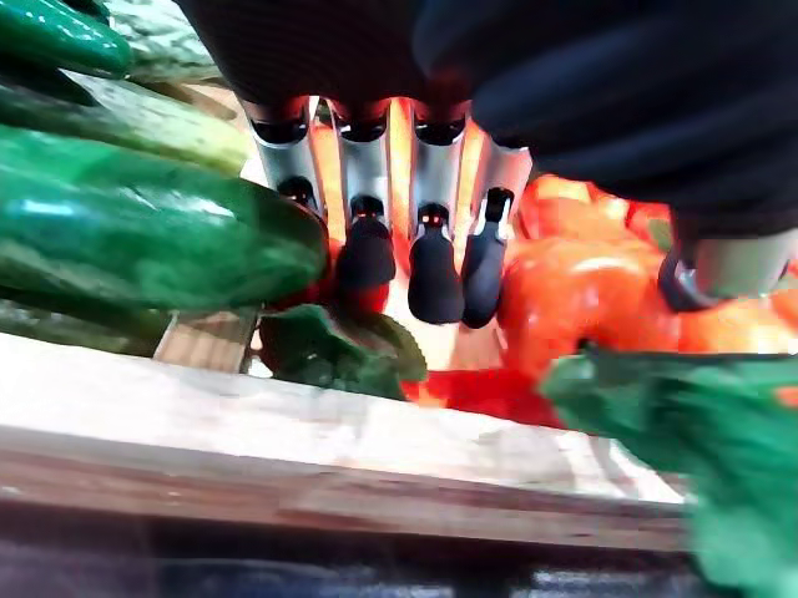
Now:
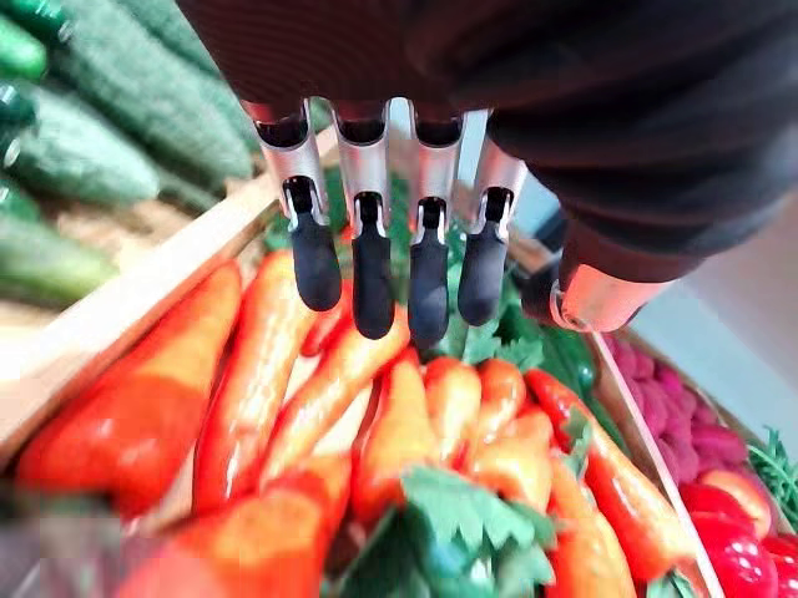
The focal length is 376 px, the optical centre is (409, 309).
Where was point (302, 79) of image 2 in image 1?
on the gripper
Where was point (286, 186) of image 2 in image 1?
moved
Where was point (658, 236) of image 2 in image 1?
on the gripper
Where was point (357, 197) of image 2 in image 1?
moved
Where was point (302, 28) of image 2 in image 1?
on the gripper
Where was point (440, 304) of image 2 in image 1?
moved
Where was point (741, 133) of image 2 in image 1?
on the gripper
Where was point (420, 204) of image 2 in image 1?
moved
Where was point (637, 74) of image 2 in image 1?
on the gripper
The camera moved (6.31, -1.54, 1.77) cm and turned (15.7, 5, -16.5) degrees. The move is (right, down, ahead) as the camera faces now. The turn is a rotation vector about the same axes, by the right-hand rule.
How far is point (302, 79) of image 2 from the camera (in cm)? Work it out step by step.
Same point in image 1: it moves with the camera, so can't triangulate
Depth by eye ≈ 7.4 cm
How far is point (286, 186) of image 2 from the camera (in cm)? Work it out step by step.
Same point in image 1: it moved, so can't triangulate
Depth by eye ≈ 11.5 cm
